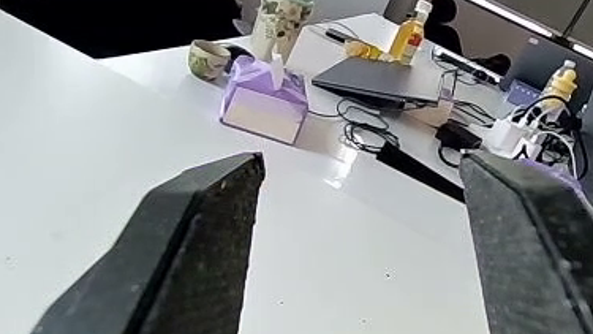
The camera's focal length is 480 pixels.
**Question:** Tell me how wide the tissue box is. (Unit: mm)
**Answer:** About 100 millimetres across.

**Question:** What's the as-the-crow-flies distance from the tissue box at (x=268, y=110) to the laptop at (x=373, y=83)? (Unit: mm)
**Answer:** Around 354 millimetres.

